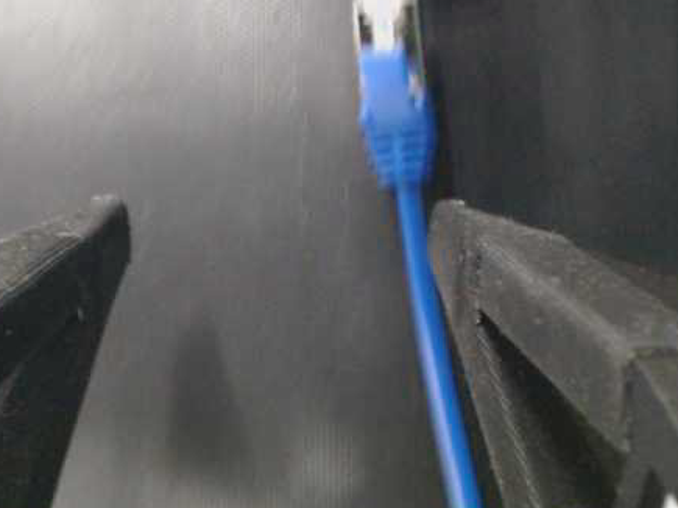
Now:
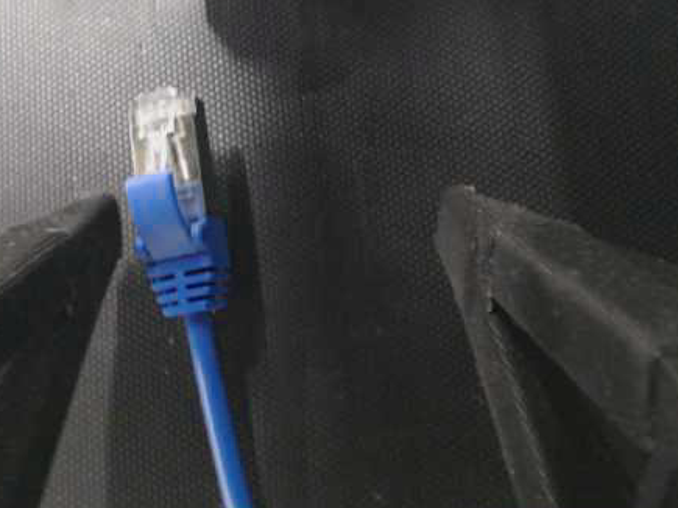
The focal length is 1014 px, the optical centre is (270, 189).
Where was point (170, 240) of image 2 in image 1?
moved
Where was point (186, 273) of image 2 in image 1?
moved
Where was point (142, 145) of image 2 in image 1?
moved
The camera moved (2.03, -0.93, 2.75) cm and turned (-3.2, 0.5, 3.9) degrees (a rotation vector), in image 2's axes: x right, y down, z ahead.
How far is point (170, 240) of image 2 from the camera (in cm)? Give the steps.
In image 1: it moved, so can't triangulate
Estimated depth ≈ 14.0 cm
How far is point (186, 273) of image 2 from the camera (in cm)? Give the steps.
In image 1: it moved, so can't triangulate
Estimated depth ≈ 14.4 cm
